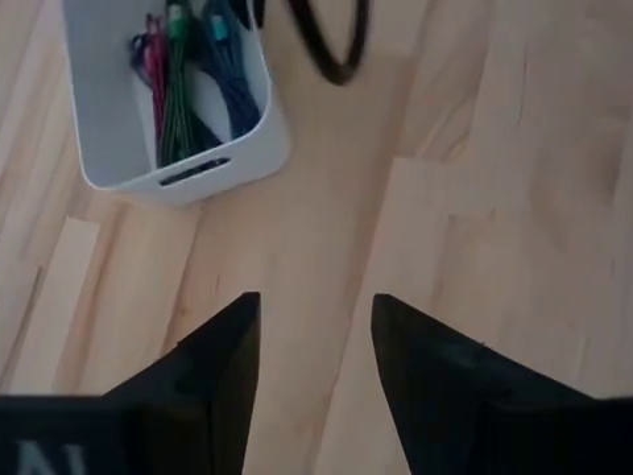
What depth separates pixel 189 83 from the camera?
1.177 feet

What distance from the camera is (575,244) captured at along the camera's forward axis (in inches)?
11.34

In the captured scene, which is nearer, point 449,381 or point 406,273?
point 449,381

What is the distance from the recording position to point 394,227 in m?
0.31

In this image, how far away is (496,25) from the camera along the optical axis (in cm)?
32.4

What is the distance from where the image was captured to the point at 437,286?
0.30 meters

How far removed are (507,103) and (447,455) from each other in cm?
29.6

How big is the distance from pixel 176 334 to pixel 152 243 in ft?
0.26

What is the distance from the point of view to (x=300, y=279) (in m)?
0.32

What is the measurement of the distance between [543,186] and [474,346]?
25.7cm

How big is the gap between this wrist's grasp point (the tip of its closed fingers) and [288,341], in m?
0.21

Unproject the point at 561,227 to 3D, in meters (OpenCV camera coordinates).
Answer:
(0.159, -0.006, 0.291)

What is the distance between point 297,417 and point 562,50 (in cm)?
31.8

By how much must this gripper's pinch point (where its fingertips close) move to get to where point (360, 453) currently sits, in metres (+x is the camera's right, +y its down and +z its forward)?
(0.028, 0.126, 0.180)

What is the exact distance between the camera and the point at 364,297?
12.11 inches

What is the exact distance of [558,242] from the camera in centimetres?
29.0

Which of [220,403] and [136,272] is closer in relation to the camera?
[220,403]

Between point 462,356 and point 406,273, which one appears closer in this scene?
point 462,356

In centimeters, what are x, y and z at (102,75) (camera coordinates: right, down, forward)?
(-17.7, -13.3, 33.8)

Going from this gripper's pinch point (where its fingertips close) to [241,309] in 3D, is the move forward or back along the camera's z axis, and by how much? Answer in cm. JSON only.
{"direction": "back", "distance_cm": 1.7}

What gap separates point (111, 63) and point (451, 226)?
1.008ft

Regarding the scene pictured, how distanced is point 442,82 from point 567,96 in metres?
0.08

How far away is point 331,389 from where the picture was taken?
0.30 metres

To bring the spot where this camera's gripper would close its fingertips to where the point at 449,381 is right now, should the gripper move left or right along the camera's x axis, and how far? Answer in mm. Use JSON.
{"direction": "right", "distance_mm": 20}

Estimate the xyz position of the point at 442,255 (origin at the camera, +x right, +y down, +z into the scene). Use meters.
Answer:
(0.086, 0.012, 0.303)

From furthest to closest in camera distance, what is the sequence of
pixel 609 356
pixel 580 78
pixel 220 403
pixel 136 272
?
1. pixel 136 272
2. pixel 580 78
3. pixel 609 356
4. pixel 220 403

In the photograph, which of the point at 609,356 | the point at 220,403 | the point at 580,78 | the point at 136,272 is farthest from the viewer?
the point at 136,272
